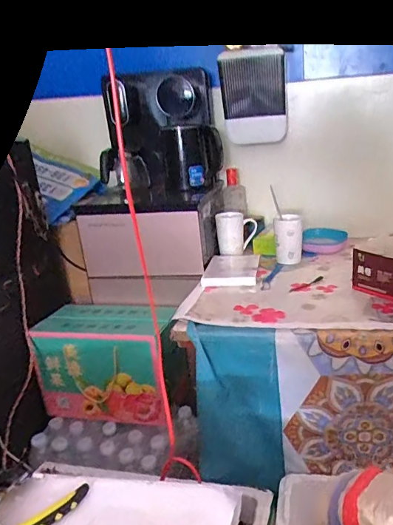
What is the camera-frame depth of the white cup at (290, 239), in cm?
114.2
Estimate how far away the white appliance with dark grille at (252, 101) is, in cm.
113.2
